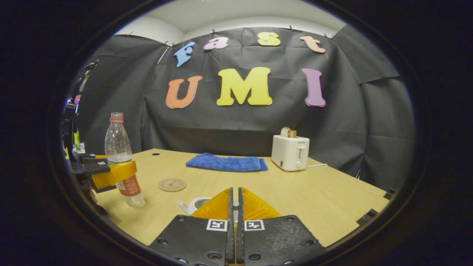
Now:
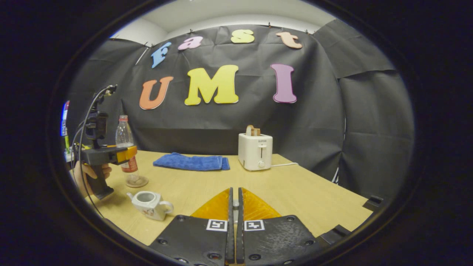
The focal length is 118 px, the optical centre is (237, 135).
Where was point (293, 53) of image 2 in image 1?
[319, 58]
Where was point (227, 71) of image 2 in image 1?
[259, 73]
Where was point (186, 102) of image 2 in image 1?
[218, 103]
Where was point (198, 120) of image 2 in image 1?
[232, 121]
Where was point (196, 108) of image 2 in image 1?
[228, 108]
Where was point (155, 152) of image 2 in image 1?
[184, 153]
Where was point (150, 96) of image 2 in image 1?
[178, 95]
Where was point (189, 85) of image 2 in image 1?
[221, 86]
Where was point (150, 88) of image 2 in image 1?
[177, 87]
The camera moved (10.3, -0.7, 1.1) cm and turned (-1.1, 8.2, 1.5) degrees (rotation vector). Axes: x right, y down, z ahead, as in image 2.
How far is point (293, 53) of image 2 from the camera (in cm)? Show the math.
Same point in image 1: (319, 58)
Lens distortion: too large to triangulate
Estimated depth ≈ 59.6 cm
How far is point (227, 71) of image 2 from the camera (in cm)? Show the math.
Same point in image 1: (259, 73)
Lens distortion: too large to triangulate
Estimated depth ≈ 68.9 cm
